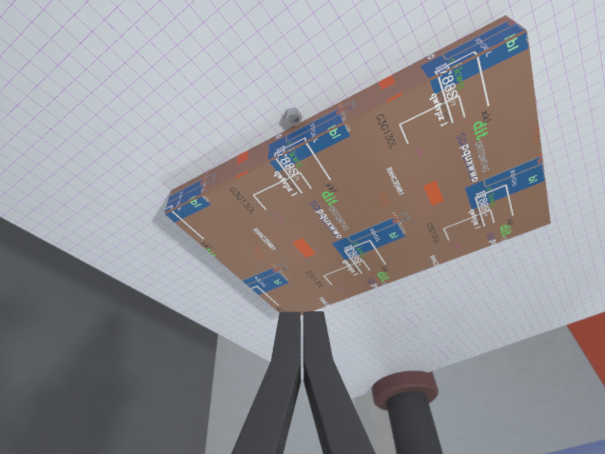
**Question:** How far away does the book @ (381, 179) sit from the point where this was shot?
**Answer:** 247mm

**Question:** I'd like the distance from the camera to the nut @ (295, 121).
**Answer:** 238mm

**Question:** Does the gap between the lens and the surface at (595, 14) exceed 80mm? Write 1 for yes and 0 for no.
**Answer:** 1

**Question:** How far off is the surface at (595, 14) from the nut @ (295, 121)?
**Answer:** 178mm

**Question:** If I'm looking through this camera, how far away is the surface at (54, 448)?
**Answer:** 505mm

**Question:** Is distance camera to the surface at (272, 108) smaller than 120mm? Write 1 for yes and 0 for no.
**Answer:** 0

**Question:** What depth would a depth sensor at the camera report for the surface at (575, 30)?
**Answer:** 210mm

